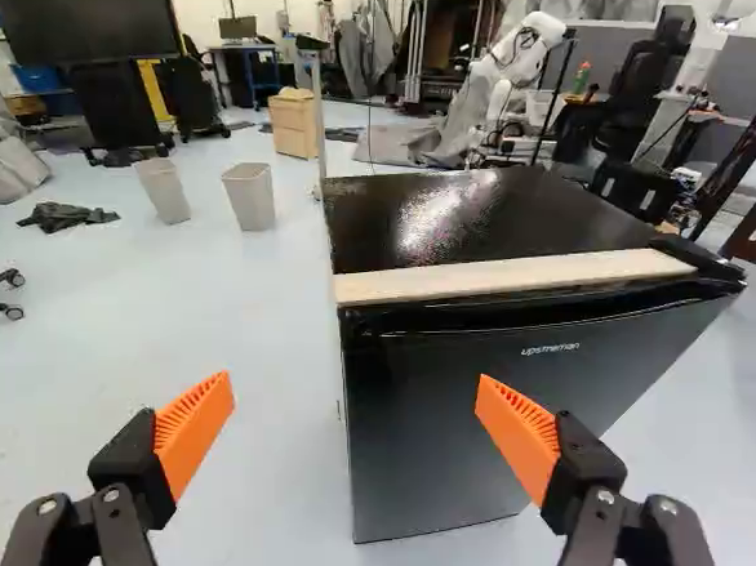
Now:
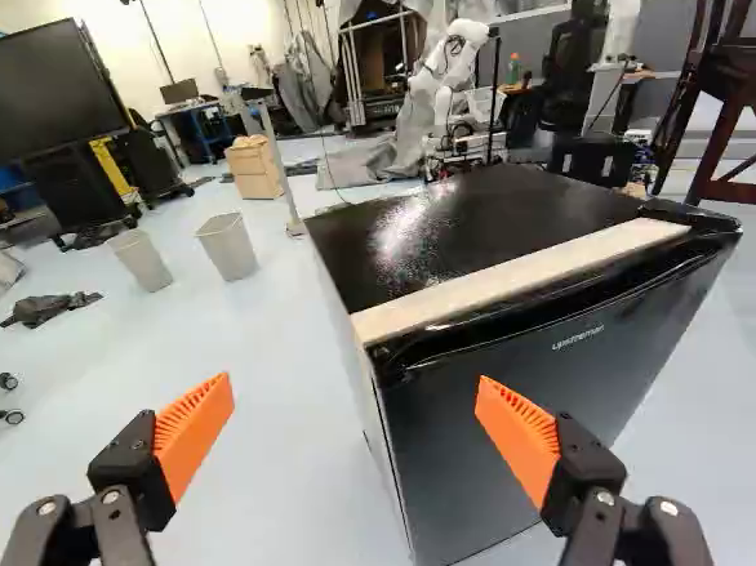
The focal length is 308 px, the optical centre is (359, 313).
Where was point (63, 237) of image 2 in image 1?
[94, 152]
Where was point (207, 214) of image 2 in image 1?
[237, 159]
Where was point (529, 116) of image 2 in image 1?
[584, 131]
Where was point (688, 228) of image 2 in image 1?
[694, 269]
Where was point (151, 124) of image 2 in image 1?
[202, 55]
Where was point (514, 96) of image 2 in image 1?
[574, 106]
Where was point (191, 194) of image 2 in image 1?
[227, 135]
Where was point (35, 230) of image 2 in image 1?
[68, 138]
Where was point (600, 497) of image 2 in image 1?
on the gripper
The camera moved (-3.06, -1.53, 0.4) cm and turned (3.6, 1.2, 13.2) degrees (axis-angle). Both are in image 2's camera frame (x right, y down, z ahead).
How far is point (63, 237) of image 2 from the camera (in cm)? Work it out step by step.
In image 1: (94, 152)
Lens distortion: small
Corrected for the turn = (94, 152) rotated by (-3.6, -1.2, -13.2) degrees = (62, 237)
Parallax in x = 62 - 63 = -1 px, too small to triangulate
Depth by eye ≈ 406.0 cm
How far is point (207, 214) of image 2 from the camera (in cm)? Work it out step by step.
In image 1: (237, 159)
Lens distortion: small
Corrected for the turn = (237, 159) rotated by (-3.6, -1.2, -13.2) degrees = (203, 213)
Parallax in x = 203 - 207 = -4 px, too small to triangulate
Depth by eye ≈ 360.3 cm
